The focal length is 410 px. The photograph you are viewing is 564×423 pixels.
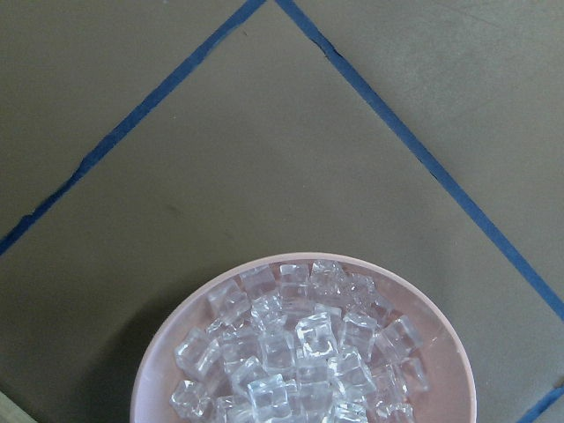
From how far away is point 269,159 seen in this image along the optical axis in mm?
320

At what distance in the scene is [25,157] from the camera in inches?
12.30

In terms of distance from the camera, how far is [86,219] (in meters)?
0.319

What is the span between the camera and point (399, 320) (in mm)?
280

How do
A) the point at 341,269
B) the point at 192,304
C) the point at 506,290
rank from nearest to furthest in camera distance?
the point at 192,304, the point at 341,269, the point at 506,290

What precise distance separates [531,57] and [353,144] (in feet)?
0.511

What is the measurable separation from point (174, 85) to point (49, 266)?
0.173 m

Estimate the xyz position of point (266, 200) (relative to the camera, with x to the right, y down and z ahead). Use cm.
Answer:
(-1.3, -0.8, 32.4)

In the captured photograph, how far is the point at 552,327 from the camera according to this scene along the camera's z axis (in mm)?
344

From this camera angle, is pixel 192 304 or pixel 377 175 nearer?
pixel 192 304

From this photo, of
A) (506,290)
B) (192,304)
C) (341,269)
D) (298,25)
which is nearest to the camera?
(192,304)

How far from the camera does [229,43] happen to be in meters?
0.310

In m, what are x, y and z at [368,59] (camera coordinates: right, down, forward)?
(0.066, -0.117, 0.315)

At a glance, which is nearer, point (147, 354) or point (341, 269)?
point (147, 354)

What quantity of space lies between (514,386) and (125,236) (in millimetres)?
348

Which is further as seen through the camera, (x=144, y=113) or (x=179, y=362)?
(x=144, y=113)

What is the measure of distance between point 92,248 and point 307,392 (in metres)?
0.197

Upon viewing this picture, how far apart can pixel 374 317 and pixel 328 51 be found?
0.201 metres

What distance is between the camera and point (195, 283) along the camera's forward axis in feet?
1.076

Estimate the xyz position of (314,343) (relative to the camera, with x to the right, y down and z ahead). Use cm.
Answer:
(2.1, 8.9, 27.3)

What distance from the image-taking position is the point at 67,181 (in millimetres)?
316

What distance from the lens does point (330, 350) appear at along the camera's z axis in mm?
273

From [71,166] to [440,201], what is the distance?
29.1 centimetres
